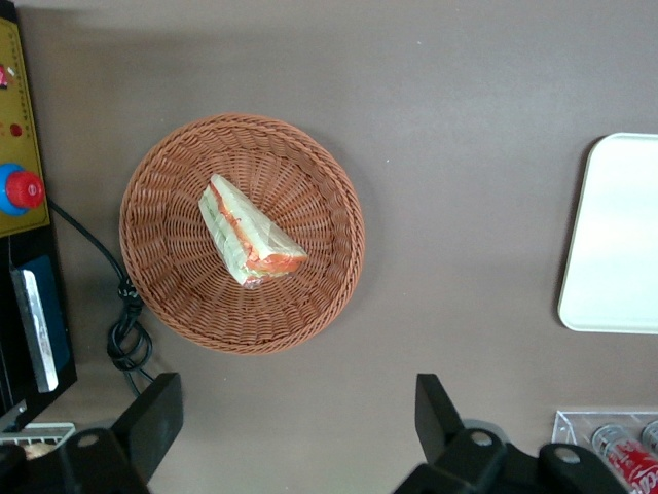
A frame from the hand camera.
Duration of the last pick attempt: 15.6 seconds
Out of the sandwich at (250, 233) and the basket at (307, 308), which one is the farther away? Use a full sentence.
Of the sandwich at (250, 233) and the basket at (307, 308), the one with the larger depth is the basket.

How far is the point at (100, 270) from me, looking through this camera? In metres, please. Use a full sentence.
The z-distance from the camera to the point at (100, 270) is 0.540m.

Estimate how far from the lens the point at (189, 153) is. In metres, please. Use a full sentence.
In camera coordinates, the point at (189, 153) has a depth of 0.474m.

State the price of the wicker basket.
I can't tell what the wicker basket cost from the photo.

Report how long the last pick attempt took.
15.6 seconds

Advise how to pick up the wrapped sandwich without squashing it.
Grip it gently by its sides.

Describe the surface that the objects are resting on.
A plain, smooth grey surface.

Between the sandwich at (250, 233) and the basket at (307, 308), how far is it? In metres, please. Use a full sentence.
distance from the basket at (307, 308) to the sandwich at (250, 233) is roughly 0.150m

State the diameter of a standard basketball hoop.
A standard basketball hoop is 18 inches (about 46 cm) in diameter.

